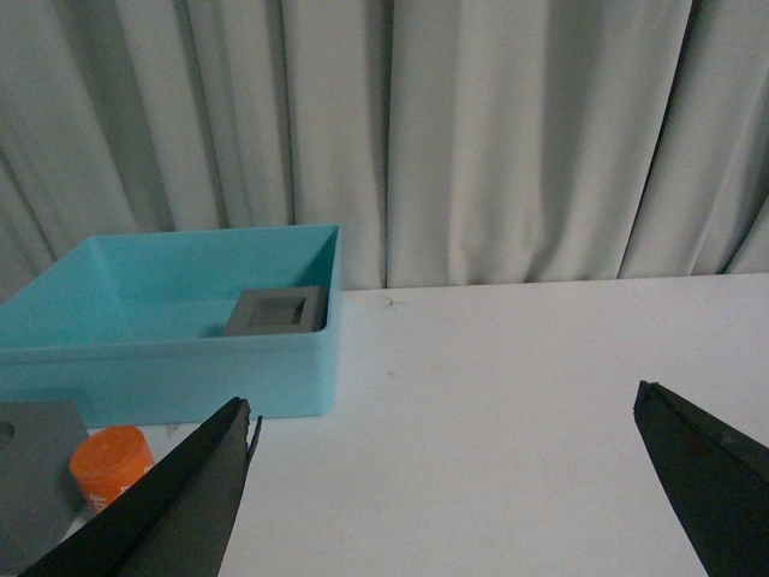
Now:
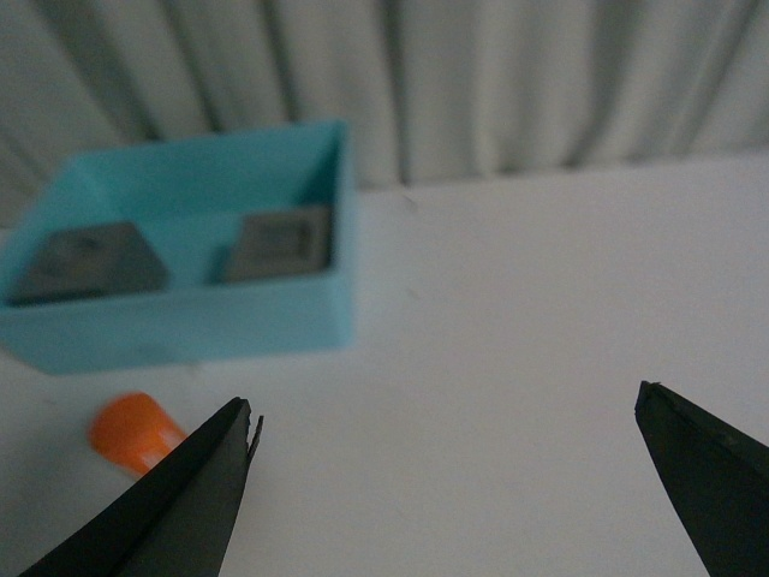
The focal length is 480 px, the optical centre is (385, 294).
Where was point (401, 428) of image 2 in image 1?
[376, 489]
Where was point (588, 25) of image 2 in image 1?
[539, 167]
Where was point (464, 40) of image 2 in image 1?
[442, 167]
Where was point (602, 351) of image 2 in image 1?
[564, 427]
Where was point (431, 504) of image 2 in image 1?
[404, 560]
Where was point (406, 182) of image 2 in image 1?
[387, 286]
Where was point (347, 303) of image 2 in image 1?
[332, 367]
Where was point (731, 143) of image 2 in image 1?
[661, 270]
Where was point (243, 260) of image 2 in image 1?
[240, 323]
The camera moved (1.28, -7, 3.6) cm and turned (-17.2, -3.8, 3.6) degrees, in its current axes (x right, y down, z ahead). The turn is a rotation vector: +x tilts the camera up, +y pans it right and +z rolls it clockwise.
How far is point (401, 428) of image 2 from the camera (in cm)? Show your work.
Same point in image 1: (376, 489)
Lens distortion: small
Without the rotation = (376, 489) rotated by (17.2, 3.8, -3.6) degrees = (415, 335)
Disparity in y = 335 − 428 = -93 px
Pixels from centre = 335 − 294 = 41 px
Depth = (focal length × move down − pixels from centre × move ahead) ÷ disparity = (480 × (-7) − 41 × 3.6) ÷ (-93) = (-3360 − 147.6) ÷ (-93) = -3507.6 ÷ (-93) = 37.7 cm
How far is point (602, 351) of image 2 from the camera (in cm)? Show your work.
Same point in image 1: (564, 427)
Lens distortion: small
Without the rotation = (564, 427) rotated by (17.2, 3.8, -3.6) degrees = (598, 269)
Disparity in y = 269 − 351 = -82 px
Pixels from centre = 269 − 294 = -25 px
Depth = (focal length × move down − pixels from centre × move ahead) ÷ disparity = (480 × (-7) − (-25) × 3.6) ÷ (-82) = (-3360 − (-90)) ÷ (-82) = -3270 ÷ (-82) = 39.9 cm
